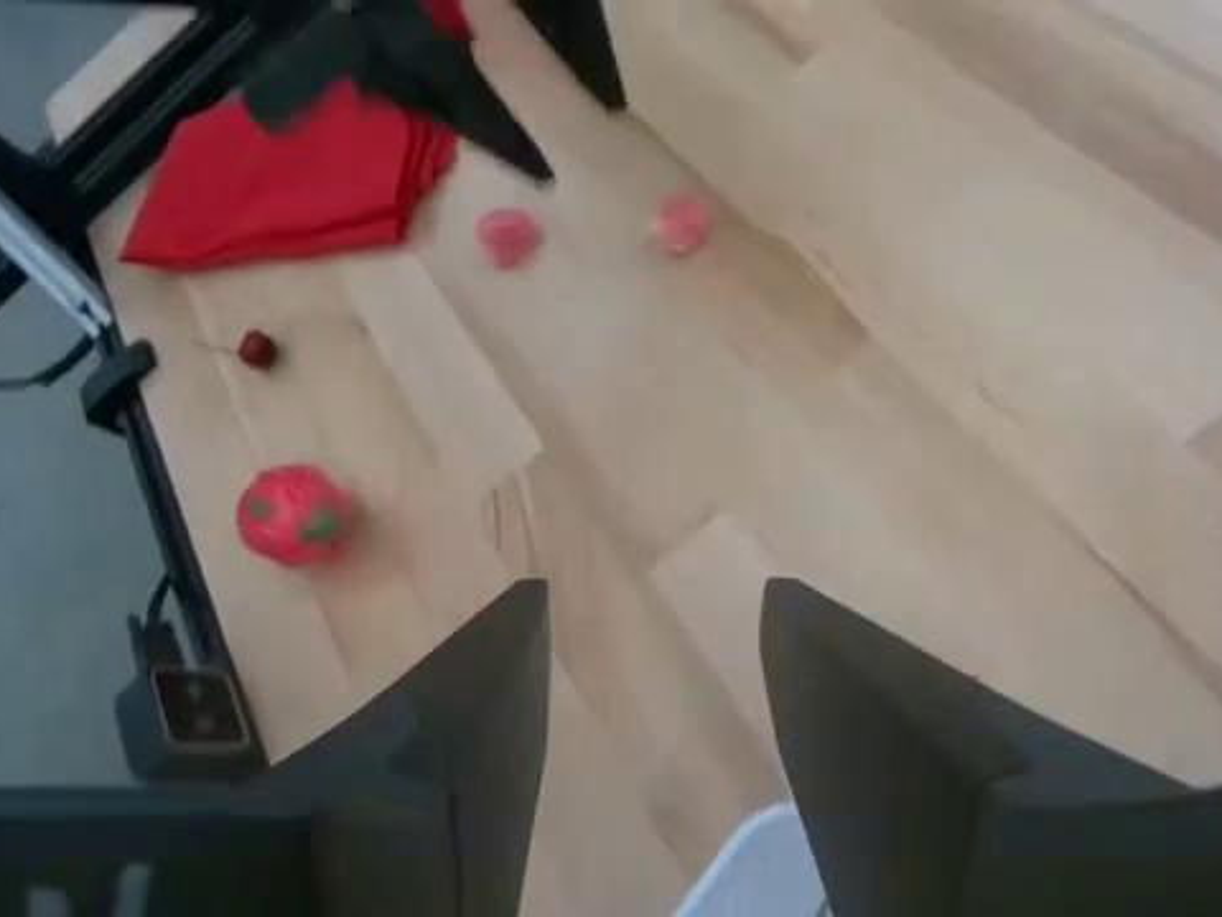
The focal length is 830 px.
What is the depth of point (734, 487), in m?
0.345
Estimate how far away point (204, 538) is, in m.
0.458
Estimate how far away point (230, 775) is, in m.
0.380
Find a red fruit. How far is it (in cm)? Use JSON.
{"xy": [294, 500], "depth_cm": 38.1}
